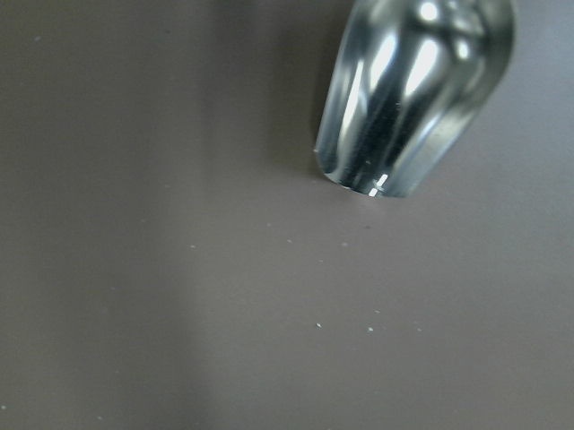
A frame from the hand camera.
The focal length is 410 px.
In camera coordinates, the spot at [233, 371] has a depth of thirty centimetres.
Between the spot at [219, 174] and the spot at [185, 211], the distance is three centimetres.
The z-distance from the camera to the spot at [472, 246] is thirty centimetres.
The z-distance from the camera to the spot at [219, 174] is twenty-seven centimetres.
